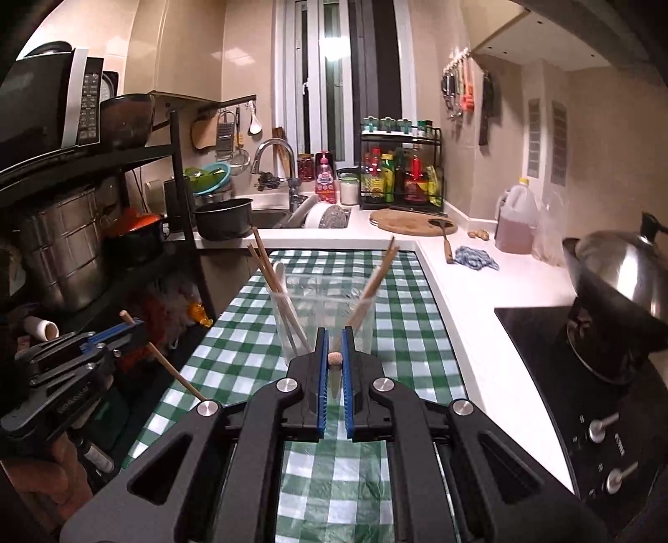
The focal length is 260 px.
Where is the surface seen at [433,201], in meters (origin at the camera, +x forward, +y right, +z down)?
(1.121, 0.474, -0.344)

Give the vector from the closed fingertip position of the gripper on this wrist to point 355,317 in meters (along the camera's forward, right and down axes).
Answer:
(0.210, 0.028, 0.022)

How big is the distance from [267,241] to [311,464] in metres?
0.728

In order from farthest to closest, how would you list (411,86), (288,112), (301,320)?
1. (288,112)
2. (411,86)
3. (301,320)

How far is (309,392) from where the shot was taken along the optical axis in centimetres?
7.9

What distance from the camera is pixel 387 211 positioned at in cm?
106.5

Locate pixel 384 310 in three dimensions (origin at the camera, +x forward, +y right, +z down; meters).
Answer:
(0.553, 0.111, 0.082)

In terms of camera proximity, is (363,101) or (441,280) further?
(363,101)

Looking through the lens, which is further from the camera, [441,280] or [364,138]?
[364,138]

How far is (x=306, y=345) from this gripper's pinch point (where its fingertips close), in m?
0.274

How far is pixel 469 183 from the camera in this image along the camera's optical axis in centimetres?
81.9

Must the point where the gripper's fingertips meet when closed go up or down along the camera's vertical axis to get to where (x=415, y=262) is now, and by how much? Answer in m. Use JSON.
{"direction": "up", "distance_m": 0.071}

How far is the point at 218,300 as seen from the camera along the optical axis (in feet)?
3.331

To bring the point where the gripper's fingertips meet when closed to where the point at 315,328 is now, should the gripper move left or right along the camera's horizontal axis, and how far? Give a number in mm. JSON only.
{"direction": "left", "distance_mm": 28}

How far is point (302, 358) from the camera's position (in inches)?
3.87

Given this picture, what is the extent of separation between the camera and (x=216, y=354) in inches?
17.11

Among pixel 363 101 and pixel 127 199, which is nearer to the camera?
pixel 127 199

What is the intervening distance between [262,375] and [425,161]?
1142mm

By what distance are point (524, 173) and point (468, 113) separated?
12.07 inches

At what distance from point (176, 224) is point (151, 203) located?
23.5 centimetres

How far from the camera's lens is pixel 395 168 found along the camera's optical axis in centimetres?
114.5

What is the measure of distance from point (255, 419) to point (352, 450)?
0.286 meters

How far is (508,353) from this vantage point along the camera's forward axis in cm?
33.1

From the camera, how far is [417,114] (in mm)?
1105

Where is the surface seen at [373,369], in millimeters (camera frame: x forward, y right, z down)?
(91, 15, 36)

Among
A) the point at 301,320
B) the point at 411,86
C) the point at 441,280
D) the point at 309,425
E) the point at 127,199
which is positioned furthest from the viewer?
the point at 411,86

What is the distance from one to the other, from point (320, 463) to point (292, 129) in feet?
5.004
